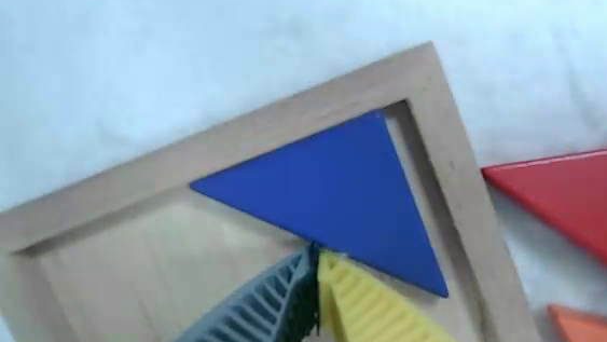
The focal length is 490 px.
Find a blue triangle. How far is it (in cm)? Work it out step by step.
Pixel: (334, 188)
Opposite edges: (318, 241), (374, 113)
Apparent size = √((374 - 318)² + (241 - 113)²) = 140 px
True size ≈ 3.4 cm
Depth = focal length · true size / apparent size = 490 · 3.4 / 140 = 11.9 cm
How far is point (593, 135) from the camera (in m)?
0.119
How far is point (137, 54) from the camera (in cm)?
11.9
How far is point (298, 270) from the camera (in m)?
0.113
